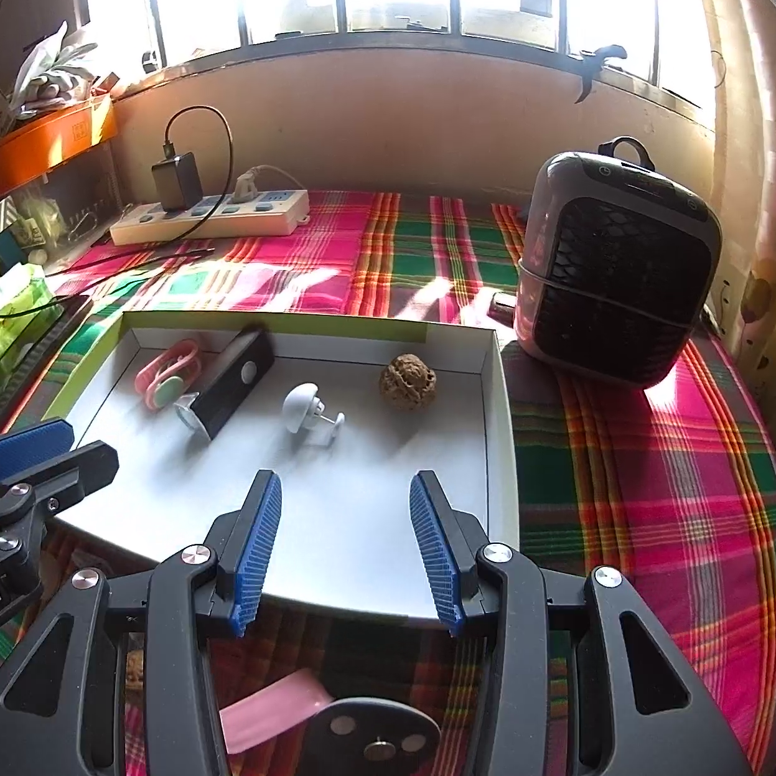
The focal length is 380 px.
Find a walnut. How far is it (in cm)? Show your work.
Pixel: (407, 381)
Opposite edges: (387, 366), (430, 403)
Apparent span = sqrt((430 - 387)**2 + (403 - 366)**2) = 57 px
Real span ~ 2.9 cm
Depth = focal length * real span / apparent span = 380 * 2.9 / 57 = 19.3 cm
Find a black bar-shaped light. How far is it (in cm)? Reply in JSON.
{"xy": [230, 391], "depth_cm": 20.3}
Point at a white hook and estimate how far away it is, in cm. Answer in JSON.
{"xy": [305, 412], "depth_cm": 18.4}
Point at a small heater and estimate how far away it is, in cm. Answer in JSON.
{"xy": [619, 266], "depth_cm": 15.2}
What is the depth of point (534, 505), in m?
0.163
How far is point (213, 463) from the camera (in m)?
0.191
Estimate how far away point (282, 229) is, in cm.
36.4
